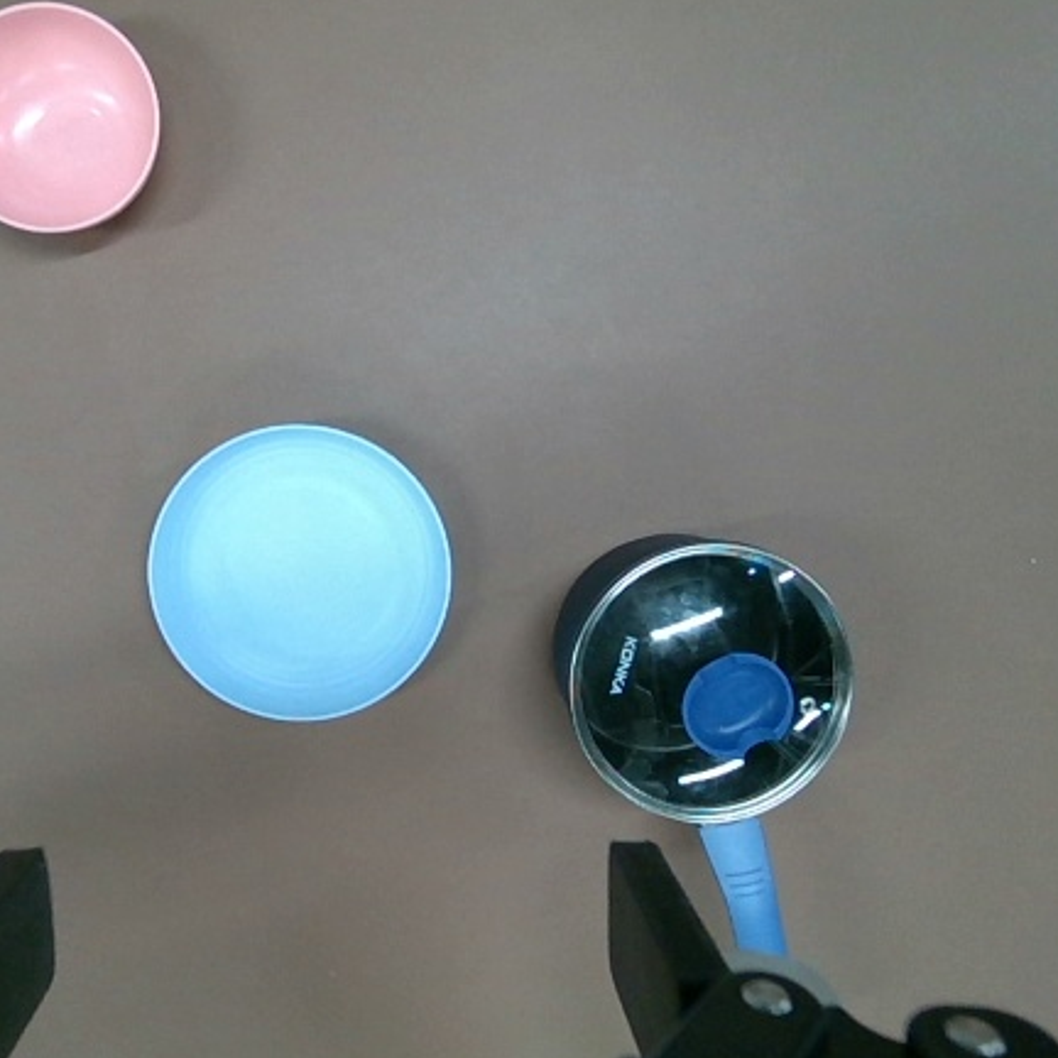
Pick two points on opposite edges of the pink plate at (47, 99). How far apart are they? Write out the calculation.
Real span: about 13.7 cm
Edge pixels: (46, 3), (46, 231)
Span in pixels = 231 - 3 = 228 px
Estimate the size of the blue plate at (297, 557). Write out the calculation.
Real span: about 19.8 cm
Edge pixels: (148, 571), (449, 571)
Span in pixels = 449 - 148 = 301 px
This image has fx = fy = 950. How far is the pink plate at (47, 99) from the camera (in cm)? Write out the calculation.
Distance = focal length * real span / span in pixels = 950 * 13.7 / 228 = 57.1 cm
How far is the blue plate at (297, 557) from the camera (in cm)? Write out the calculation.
Distance = focal length * real span / span in pixels = 950 * 19.8 / 301 = 62.5 cm
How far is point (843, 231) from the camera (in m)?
0.621
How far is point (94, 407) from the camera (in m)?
0.638
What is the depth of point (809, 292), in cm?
62.6
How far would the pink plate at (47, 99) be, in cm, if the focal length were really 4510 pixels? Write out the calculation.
Distance = focal length * real span / span in pixels = 4510 * 13.7 / 228 = 271.0 cm
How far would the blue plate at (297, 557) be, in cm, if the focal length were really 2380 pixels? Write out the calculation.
Distance = focal length * real span / span in pixels = 2380 * 19.8 / 301 = 156.6 cm
